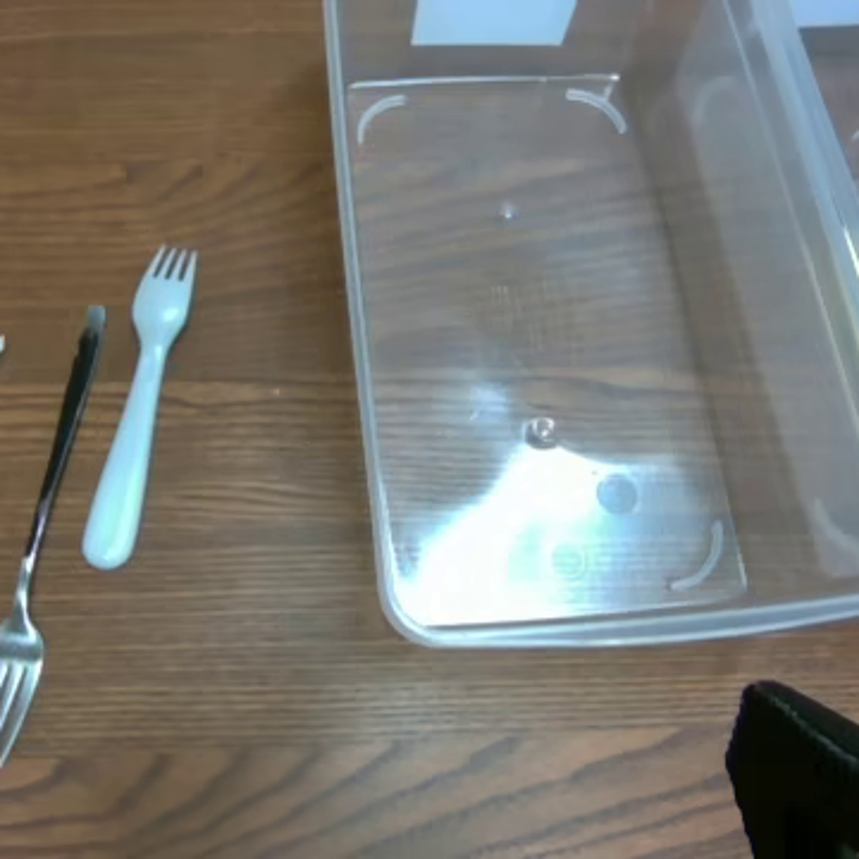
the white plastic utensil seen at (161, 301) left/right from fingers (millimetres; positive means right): -92
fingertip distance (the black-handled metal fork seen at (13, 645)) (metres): 0.266
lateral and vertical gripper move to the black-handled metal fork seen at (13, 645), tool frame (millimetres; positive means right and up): (-141, -145)
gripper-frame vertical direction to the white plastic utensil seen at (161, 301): down
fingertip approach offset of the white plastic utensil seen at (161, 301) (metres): 0.282
